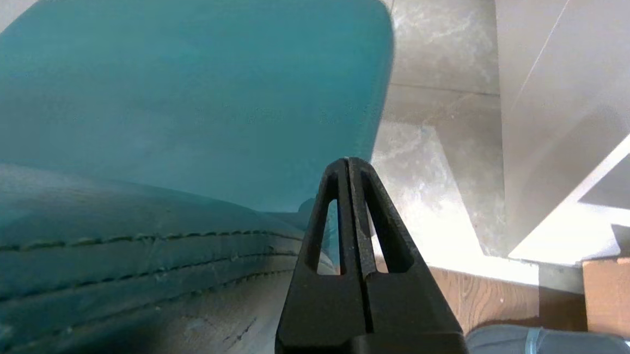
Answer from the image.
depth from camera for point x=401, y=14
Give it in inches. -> 51.6 in.
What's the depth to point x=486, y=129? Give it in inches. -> 39.5 in.
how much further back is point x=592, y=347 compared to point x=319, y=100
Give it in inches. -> 11.3 in.
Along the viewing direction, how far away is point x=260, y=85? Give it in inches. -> 10.6 in.
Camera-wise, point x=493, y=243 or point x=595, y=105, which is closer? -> Point x=595, y=105.
